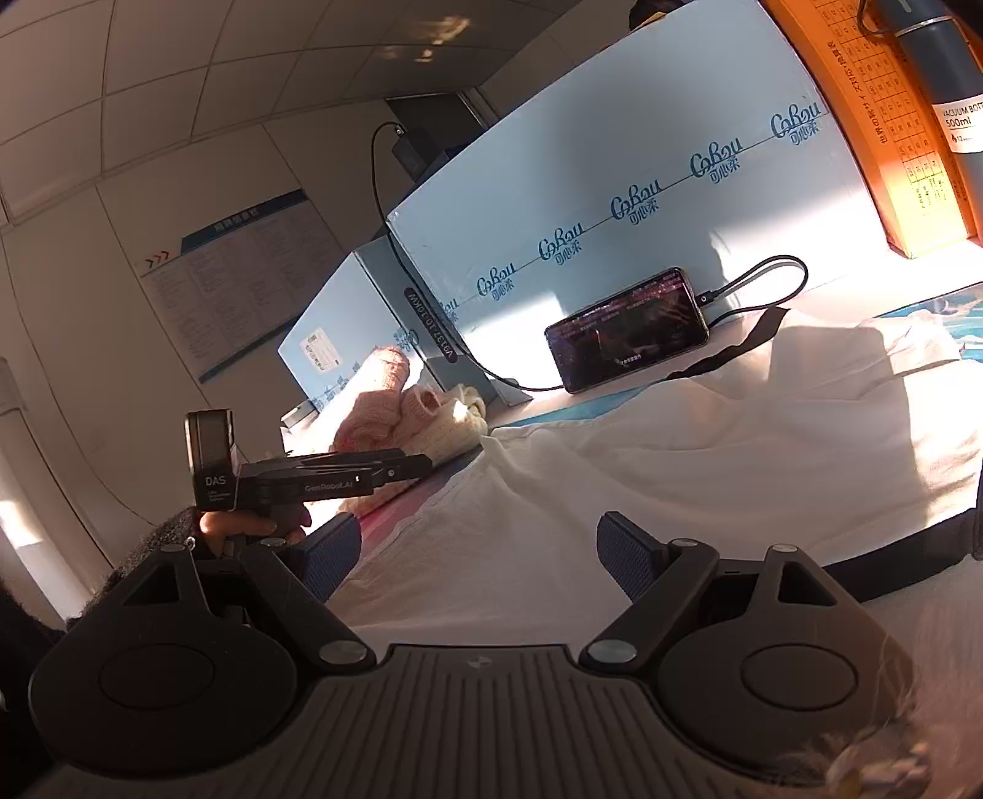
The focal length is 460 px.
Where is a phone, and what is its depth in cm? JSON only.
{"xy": [650, 322], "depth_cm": 40.6}
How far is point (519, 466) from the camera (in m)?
0.366
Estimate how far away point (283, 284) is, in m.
2.393
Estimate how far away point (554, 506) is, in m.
0.283
